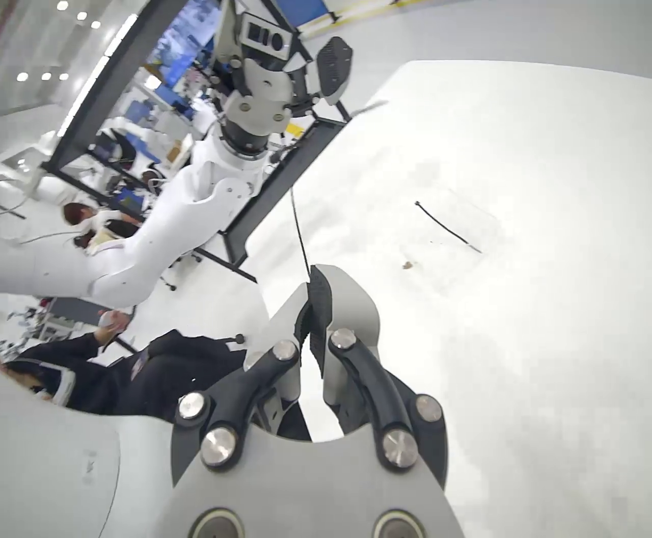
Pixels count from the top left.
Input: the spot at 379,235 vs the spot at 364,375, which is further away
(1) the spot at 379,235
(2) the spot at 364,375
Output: (1) the spot at 379,235
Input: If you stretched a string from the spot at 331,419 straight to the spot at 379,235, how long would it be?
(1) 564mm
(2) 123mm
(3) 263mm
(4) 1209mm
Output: (3) 263mm
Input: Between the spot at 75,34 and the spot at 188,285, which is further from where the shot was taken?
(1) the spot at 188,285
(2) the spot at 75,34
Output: (2) the spot at 75,34
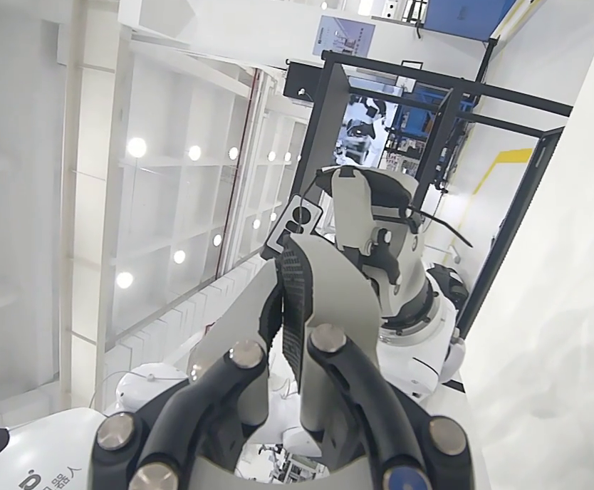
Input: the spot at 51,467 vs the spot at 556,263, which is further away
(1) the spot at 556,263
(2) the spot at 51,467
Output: (1) the spot at 556,263
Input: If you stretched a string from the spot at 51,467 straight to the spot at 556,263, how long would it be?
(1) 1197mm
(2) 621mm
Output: (2) 621mm
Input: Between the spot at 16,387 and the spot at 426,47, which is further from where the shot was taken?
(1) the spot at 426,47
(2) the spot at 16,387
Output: (1) the spot at 426,47
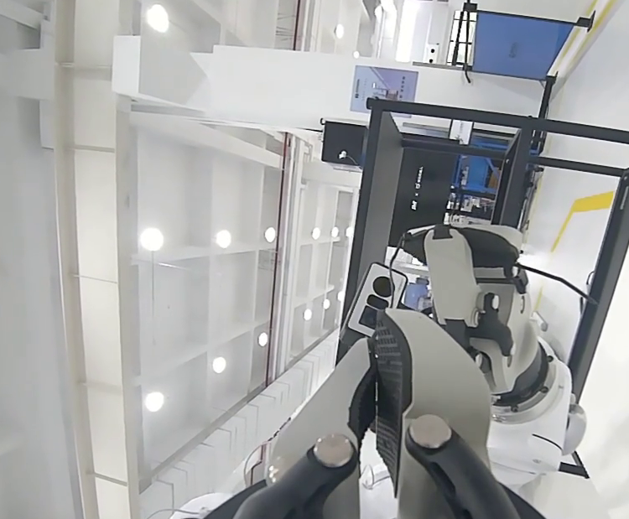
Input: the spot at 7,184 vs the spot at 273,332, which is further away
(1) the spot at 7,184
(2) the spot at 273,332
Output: (2) the spot at 273,332
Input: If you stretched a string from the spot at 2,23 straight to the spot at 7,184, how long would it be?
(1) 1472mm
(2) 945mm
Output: (2) 945mm
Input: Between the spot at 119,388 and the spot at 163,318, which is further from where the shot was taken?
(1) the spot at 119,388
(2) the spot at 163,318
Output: (2) the spot at 163,318
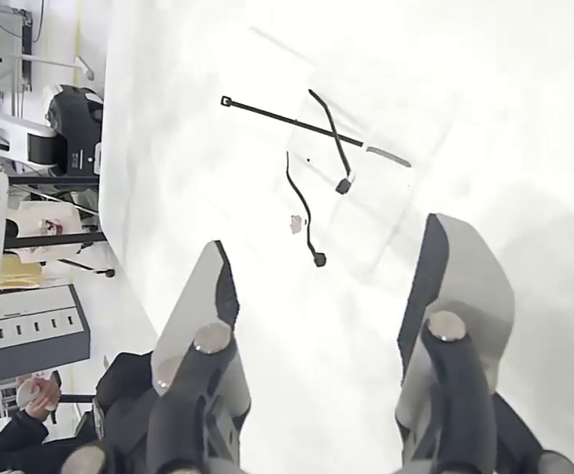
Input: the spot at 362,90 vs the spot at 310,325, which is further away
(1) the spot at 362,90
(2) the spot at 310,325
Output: (2) the spot at 310,325
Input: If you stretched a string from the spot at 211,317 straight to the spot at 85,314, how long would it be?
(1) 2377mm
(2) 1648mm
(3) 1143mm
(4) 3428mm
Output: (4) 3428mm
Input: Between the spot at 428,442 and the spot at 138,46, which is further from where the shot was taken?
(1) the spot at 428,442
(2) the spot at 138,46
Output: (2) the spot at 138,46
